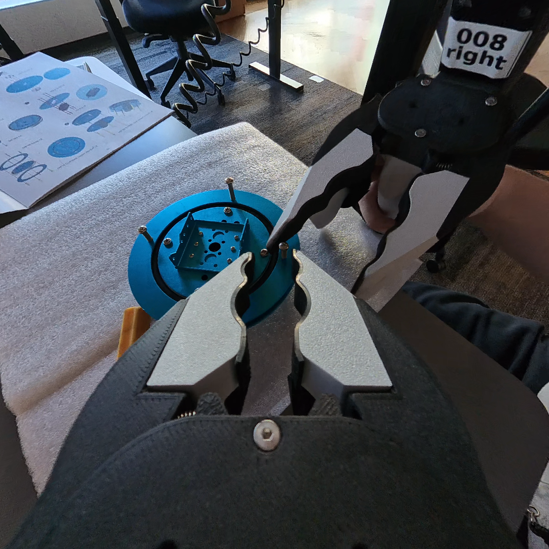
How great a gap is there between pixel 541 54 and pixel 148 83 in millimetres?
3228

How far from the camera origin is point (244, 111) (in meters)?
1.61

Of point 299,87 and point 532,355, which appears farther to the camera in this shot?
point 299,87

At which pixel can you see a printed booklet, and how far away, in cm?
(59, 119), 29.7 cm

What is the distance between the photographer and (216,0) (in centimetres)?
139.6

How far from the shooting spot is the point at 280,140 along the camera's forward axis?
1446 mm

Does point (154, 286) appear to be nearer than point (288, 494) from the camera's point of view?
No

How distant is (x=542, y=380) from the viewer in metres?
0.24

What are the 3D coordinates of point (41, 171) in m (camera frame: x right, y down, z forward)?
(-0.253, -0.112, 0.251)

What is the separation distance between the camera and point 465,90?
14.2 cm

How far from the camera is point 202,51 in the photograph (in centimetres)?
40.8

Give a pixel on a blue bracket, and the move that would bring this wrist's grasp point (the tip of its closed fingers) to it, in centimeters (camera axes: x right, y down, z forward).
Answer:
(211,243), offset (-4.5, -0.8, 1.2)

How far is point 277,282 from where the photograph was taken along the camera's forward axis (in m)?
0.15

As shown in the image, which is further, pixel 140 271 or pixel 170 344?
pixel 140 271

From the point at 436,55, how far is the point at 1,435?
100.9cm

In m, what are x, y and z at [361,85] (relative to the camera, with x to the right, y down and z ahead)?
(0.667, -1.457, 1.771)

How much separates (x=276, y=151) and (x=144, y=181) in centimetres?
14.5

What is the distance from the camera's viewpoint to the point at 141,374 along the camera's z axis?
0.07 meters

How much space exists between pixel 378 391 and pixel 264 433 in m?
0.03

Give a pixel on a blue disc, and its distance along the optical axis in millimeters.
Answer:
(166, 267), 157 millimeters
